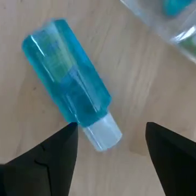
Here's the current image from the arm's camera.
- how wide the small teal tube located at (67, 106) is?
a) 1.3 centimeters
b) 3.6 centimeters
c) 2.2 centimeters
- b
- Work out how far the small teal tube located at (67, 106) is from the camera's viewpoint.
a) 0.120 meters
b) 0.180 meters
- a
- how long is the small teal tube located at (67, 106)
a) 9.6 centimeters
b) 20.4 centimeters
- a
